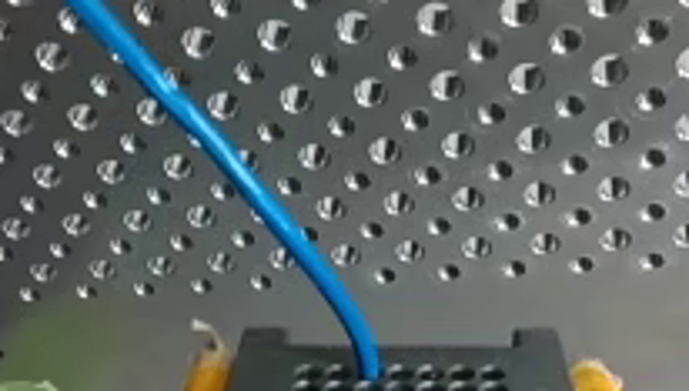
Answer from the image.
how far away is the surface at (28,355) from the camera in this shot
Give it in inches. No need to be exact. The surface at (28,355) sits about 14 in away.
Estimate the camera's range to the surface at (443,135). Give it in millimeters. The surface at (443,135) sits about 268 mm away.
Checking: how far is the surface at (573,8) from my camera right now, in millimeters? About 236 mm from the camera.
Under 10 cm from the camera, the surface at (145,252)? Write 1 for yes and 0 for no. 0
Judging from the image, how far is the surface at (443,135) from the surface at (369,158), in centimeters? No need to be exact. approx 2 cm
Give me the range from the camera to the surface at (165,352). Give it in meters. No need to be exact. About 0.35 m from the camera.
